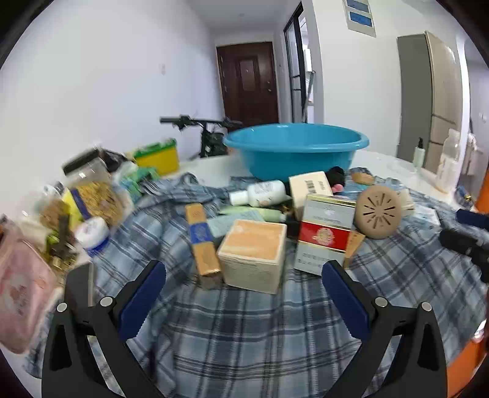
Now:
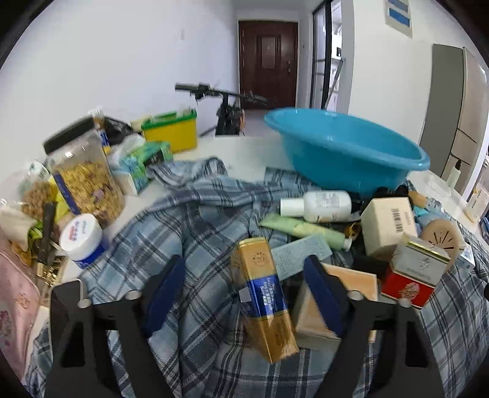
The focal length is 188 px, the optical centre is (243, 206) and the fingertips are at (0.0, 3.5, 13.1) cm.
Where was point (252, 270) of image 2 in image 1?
[191, 220]
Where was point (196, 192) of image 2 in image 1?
[172, 194]
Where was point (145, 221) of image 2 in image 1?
[138, 214]
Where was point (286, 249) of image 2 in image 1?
[225, 218]
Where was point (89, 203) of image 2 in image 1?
[98, 210]
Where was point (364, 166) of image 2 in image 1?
[303, 158]
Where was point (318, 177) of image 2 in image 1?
[267, 176]
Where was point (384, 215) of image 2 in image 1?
[298, 186]
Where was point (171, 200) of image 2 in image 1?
[155, 201]
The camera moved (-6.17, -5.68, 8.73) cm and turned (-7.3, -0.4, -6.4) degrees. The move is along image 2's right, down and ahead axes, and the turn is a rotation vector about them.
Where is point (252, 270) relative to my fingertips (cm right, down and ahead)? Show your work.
Match in image 1: (191, 220)
Lens distortion: small
Corrected for the turn = (191, 220) rotated by (7.3, 0.4, 6.4) degrees = (192, 190)
Disparity in y = 190 - 270 = -80 px
Pixels from centre = 190 - 206 = -16 px
Depth = (focal length * move down - pixels from centre * move ahead) / disparity = (188 * (-5.68) - (-16) * 8.73) / (-80) = (-1067.84 - (-139.68)) / (-80) = -928.16 / (-80) = 11.6 cm
Right of the camera: about 0.6 cm
Down from the camera: about 4.1 cm
From the fingertips = (right, down, depth) - fingertips = (0.6, 4.1, 11.6) - (0.0, 3.5, 13.1) = (0.6, 0.6, -1.5) cm
Would the fingertips close on that exact spot? yes
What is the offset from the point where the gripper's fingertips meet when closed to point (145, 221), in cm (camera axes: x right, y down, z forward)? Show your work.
Match in image 1: (138, 214)
Lens distortion: significant, but it mostly cancels in the depth
Corrected for the turn = (138, 214) rotated by (7.3, 0.4, 6.4) degrees = (140, 178)
Disparity in y = 178 - 221 = -43 px
Pixels from centre = 178 - 206 = -28 px
Depth = (focal length * move down - pixels from centre * move ahead) / disparity = (188 * (-5.68) - (-28) * 8.73) / (-43) = (-1067.84 - (-244.44)) / (-43) = -823.4 / (-43) = 19.1 cm
Right of the camera: about -11.0 cm
Down from the camera: about 1.7 cm
From the fingertips = (right, down, depth) - fingertips = (-11.0, 1.7, 19.1) - (0.0, 3.5, 13.1) = (-11.0, -1.8, 6.0) cm
Would the fingertips close on that exact spot? no
